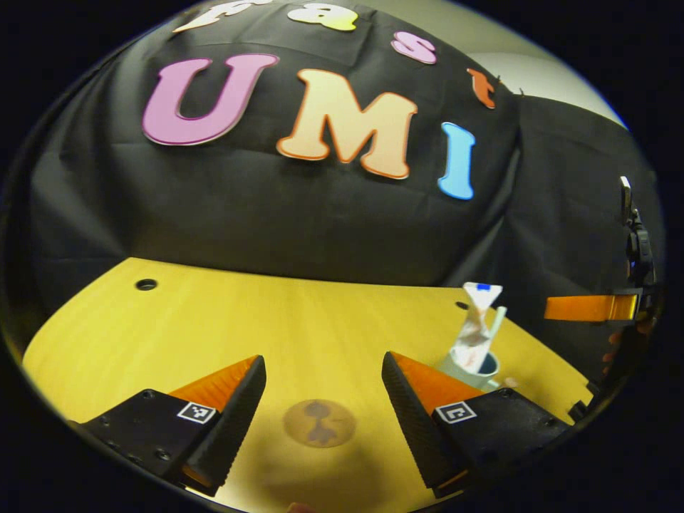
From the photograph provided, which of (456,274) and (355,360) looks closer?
(355,360)

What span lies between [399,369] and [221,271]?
0.52m

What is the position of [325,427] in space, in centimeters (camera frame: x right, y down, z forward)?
(-1.5, 21.4, 18.3)

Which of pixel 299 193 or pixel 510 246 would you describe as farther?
pixel 510 246

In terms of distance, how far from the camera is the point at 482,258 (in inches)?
28.43

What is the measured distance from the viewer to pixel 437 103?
50.1 centimetres

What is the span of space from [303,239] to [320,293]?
0.497 feet

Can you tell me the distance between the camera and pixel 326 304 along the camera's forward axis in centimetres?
48.4

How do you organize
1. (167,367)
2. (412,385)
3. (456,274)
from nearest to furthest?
1. (412,385)
2. (167,367)
3. (456,274)

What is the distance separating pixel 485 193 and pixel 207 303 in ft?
2.86

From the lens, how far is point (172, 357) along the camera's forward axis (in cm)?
21.3

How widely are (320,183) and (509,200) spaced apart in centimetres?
71.6

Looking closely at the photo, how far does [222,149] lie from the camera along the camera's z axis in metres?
0.39

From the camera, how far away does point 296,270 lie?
0.57 metres

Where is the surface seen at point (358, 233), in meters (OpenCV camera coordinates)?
(0.041, -0.067, 0.574)

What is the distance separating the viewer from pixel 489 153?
1.994 ft

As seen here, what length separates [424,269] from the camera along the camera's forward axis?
688 mm

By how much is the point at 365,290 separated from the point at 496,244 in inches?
21.90

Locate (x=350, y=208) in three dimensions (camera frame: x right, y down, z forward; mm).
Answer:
(22, -133, 542)

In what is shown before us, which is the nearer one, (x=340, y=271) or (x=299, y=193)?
(x=299, y=193)

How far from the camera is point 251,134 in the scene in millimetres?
399

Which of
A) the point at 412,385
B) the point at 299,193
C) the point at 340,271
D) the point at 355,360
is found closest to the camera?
the point at 412,385

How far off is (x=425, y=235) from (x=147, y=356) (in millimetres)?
710
